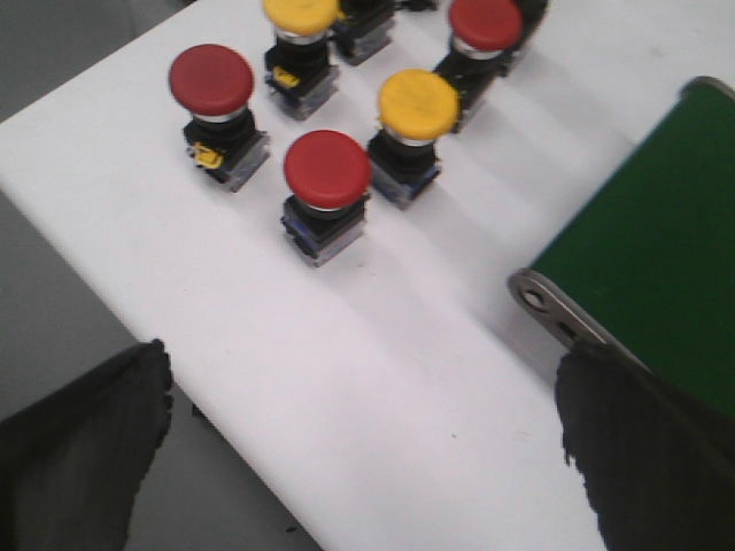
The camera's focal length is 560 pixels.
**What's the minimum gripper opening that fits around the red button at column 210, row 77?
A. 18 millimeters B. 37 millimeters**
B. 37 millimeters

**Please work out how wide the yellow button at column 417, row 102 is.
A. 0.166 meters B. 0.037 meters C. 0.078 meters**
B. 0.037 meters

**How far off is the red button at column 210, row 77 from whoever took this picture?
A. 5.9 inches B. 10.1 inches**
B. 10.1 inches

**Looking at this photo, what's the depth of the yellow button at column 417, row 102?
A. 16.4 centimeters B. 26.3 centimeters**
B. 26.3 centimeters

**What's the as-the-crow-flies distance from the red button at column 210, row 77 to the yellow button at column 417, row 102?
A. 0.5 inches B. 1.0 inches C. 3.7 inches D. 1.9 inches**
C. 3.7 inches

